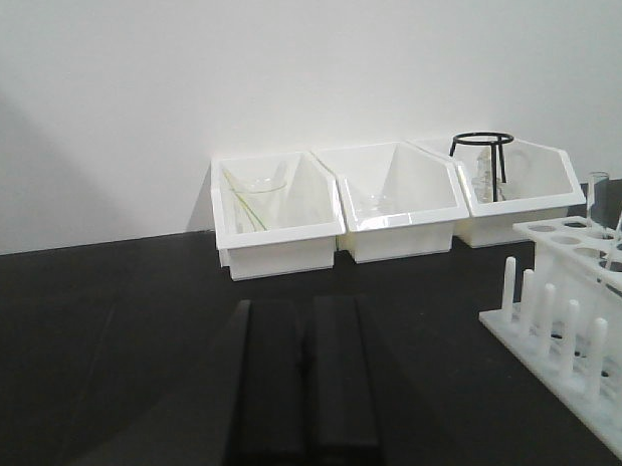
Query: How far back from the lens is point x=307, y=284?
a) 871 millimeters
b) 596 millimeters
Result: b
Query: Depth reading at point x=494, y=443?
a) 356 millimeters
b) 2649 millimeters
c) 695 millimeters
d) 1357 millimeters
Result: a
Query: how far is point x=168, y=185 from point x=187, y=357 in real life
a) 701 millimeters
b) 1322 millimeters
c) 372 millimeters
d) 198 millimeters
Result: c
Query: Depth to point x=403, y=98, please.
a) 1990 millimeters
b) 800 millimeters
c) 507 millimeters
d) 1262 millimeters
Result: b
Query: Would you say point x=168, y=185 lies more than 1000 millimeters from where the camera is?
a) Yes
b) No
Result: b
